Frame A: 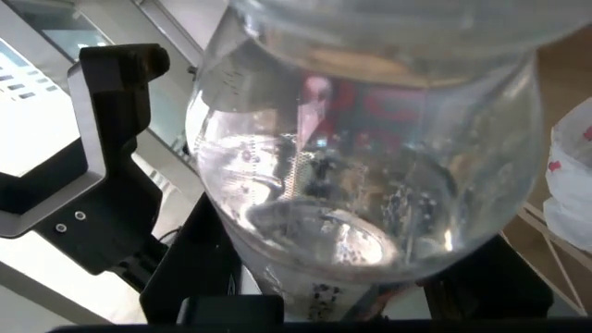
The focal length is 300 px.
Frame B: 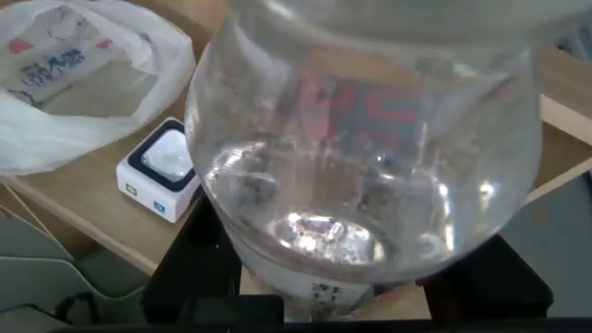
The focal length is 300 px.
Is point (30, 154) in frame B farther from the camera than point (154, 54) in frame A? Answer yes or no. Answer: yes
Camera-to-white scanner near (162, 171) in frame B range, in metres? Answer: roughly 0.417 m
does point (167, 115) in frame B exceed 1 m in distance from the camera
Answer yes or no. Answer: no
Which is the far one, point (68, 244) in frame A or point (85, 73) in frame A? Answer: point (68, 244) in frame A
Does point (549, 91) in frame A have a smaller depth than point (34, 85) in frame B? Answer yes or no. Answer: no
